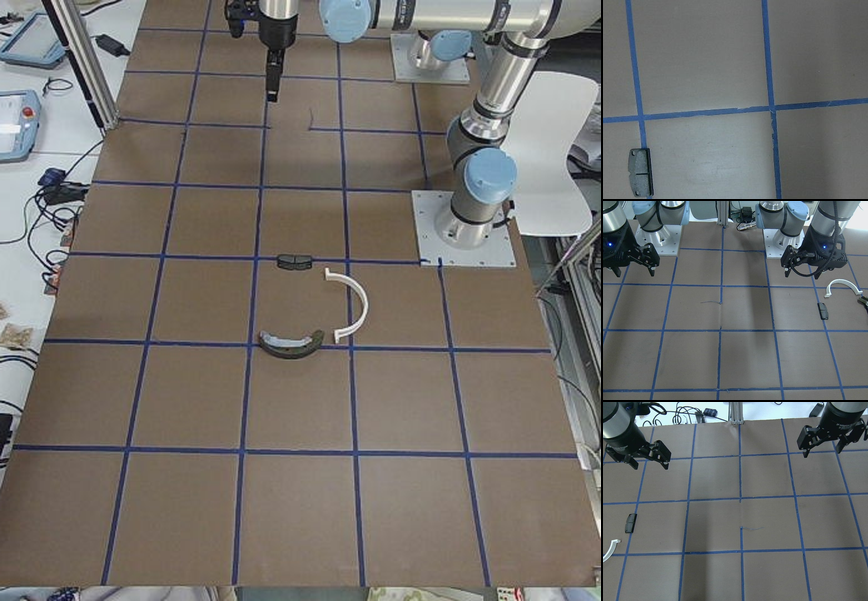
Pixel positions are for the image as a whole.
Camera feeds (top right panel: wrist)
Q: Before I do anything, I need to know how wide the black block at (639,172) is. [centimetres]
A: 4.2 centimetres
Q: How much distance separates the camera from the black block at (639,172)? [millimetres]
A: 472 millimetres
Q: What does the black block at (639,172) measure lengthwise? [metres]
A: 0.090 metres
